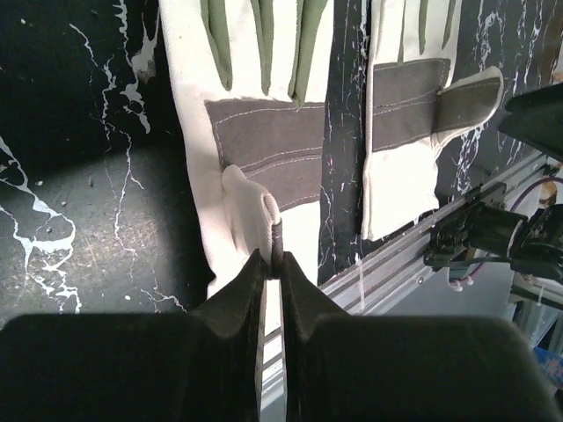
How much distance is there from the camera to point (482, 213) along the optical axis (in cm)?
46.7

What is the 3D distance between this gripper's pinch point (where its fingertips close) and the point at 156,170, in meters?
0.095

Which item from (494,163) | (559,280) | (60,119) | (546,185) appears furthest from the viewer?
(546,185)

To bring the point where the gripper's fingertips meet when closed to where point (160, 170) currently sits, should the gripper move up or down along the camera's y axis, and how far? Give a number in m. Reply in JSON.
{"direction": "up", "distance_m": 0.044}

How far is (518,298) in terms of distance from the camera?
29.25 inches

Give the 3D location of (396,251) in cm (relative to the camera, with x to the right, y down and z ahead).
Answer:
(14.0, 4.3, 39.8)

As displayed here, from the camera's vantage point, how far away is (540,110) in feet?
0.805

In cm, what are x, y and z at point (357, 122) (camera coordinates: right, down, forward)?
(7.1, -7.8, 29.4)

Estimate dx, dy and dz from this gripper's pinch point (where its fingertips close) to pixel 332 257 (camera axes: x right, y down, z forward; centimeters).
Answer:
(5.5, 2.2, 17.7)

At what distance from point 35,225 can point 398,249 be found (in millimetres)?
350

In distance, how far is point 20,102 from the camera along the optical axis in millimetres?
153

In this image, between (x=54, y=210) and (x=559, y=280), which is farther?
(x=559, y=280)

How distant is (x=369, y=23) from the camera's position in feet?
0.888

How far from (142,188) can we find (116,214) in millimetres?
21

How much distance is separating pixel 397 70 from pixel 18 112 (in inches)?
10.77

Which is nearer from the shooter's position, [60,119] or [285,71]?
[60,119]

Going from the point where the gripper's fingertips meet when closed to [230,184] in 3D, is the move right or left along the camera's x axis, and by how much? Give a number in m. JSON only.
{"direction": "left", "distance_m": 0.024}

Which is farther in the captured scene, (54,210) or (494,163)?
(494,163)

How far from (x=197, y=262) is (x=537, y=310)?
0.962 m

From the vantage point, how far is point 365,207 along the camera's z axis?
0.322 meters

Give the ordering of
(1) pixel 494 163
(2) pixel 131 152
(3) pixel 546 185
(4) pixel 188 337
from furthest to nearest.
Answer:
(3) pixel 546 185, (1) pixel 494 163, (2) pixel 131 152, (4) pixel 188 337

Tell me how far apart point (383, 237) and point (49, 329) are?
366 mm

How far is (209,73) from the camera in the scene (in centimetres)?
19.1

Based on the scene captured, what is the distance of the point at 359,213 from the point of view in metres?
0.334

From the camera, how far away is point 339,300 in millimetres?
355

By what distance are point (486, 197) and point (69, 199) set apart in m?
0.523

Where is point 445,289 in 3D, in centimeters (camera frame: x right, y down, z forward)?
(25.9, 11.5, 51.9)
